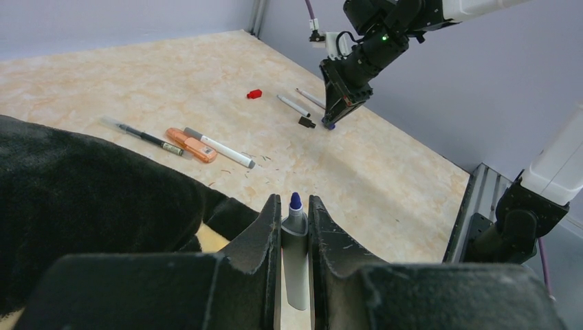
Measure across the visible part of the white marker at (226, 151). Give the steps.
Physical span ≈ 12.1 cm
Edge pixels: (184, 130), (254, 165)
Span in the image = sqrt((254 - 184)^2 + (165 - 130)^2) = 78 px
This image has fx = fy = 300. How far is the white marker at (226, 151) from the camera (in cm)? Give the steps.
Depth = focal length * physical span / span in the image = 300 * 12.1 / 78 = 46.5 cm
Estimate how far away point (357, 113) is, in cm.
69.3
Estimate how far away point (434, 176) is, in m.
0.605
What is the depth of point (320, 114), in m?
0.639
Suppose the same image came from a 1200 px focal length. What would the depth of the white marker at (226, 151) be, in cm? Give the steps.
Depth = focal length * physical span / span in the image = 1200 * 12.1 / 78 = 186.2 cm
